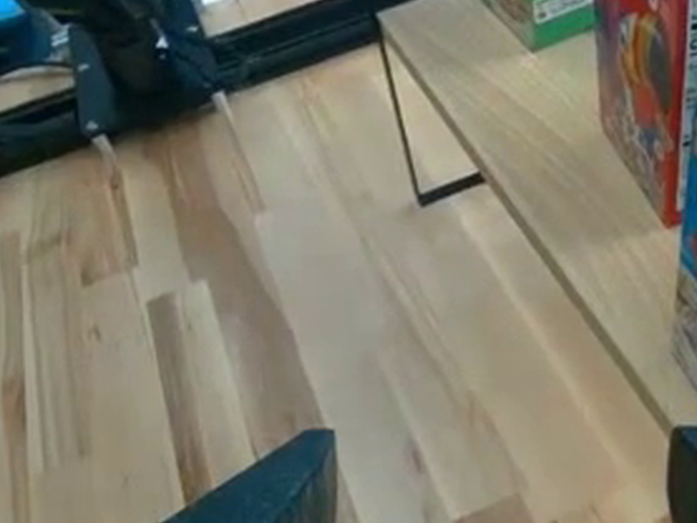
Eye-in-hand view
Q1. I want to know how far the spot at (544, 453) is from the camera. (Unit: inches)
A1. 16.7

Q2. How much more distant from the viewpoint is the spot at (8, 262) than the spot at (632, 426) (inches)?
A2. 9.2

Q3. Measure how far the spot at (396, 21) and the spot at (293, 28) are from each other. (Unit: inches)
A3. 12.9

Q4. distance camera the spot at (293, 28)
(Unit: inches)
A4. 31.1

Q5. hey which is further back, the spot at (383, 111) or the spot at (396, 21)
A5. spot at (383, 111)

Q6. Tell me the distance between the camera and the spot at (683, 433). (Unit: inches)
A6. 3.8

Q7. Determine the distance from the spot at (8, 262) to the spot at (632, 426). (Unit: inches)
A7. 18.9

